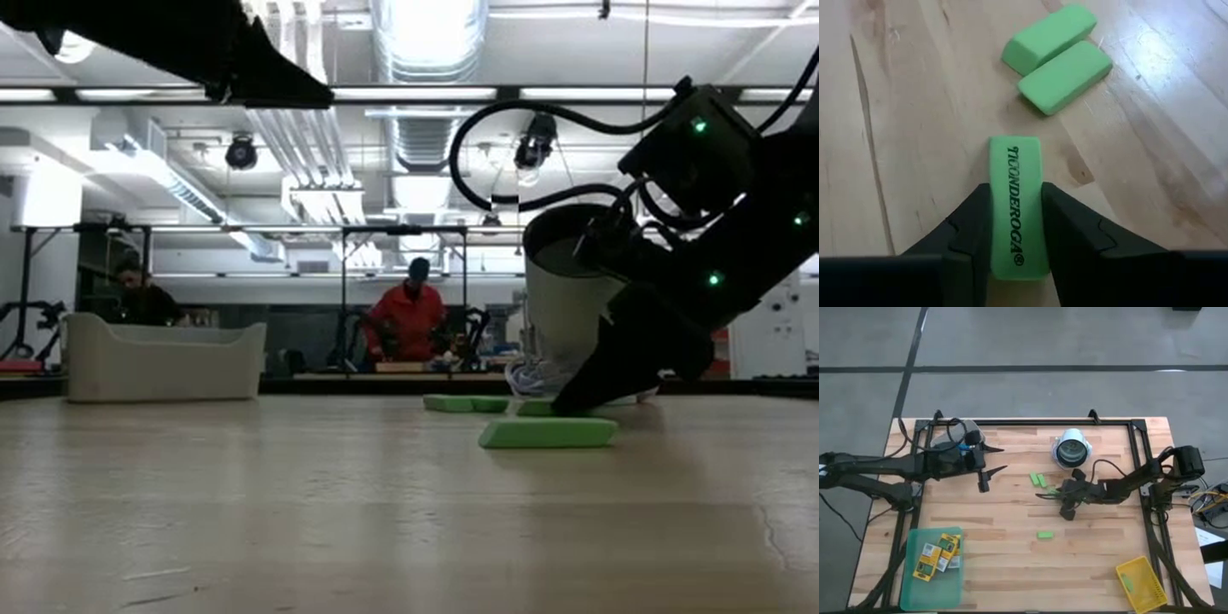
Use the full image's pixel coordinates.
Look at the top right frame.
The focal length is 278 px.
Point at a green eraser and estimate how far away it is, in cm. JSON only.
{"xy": [1016, 205], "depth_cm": 9.9}
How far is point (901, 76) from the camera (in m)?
0.139
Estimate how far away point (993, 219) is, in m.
0.096
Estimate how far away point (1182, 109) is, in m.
0.138
